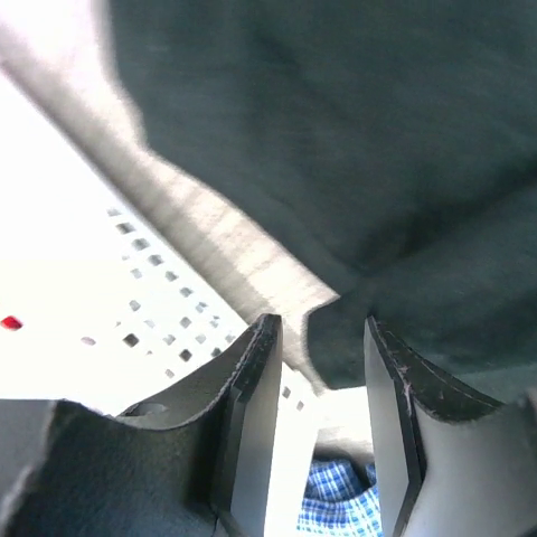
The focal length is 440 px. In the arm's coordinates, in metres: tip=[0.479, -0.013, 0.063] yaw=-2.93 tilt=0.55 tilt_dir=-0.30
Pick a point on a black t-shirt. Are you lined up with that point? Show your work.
Black t-shirt: at (471, 165)
Going straight down, the gripper lands at: (343, 298)
Offset right in the picture ≈ 0.032 m
Offset up in the picture ≈ 0.048 m
Picture right, in the arm's axes = (cos(yaw), sin(yaw)) = (cos(-2.93), sin(-2.93)) = (-0.978, -0.210)
Picture up, in the arm's axes = (-sin(yaw), cos(yaw)) = (0.210, -0.978)
Move = offset right * picture right + offset up * picture up = 0.032 * (-0.978, -0.210) + 0.048 * (0.210, -0.978) = (-0.021, -0.054) m
Target = tip + move = (0.479, -0.013) + (-0.021, -0.054) = (0.458, -0.067) m
Length of the move = sqrt((-0.021)^2 + (-0.054)^2) = 0.058 m
Lined up (within 0.02 m)? 0.058 >= 0.02, so no
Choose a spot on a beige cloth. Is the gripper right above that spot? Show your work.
Beige cloth: at (52, 41)
Going straight down, the gripper lands at: (343, 298)
Offset right in the picture ≈ -0.157 m
Offset up in the picture ≈ 0.072 m
Picture right, in the arm's axes = (cos(yaw), sin(yaw)) = (cos(-2.93), sin(-2.93)) = (-0.978, -0.210)
Picture up, in the arm's axes = (-sin(yaw), cos(yaw)) = (0.210, -0.978)
Move = offset right * picture right + offset up * picture up = -0.157 * (-0.978, -0.210) + 0.072 * (0.210, -0.978) = (0.169, -0.037) m
Target = tip + move = (0.479, -0.013) + (0.169, -0.037) = (0.648, -0.050) m
Length of the move = sqrt(0.169^2 + (-0.037)^2) = 0.173 m
Lined up (within 0.02 m)? 0.173 >= 0.02, so no
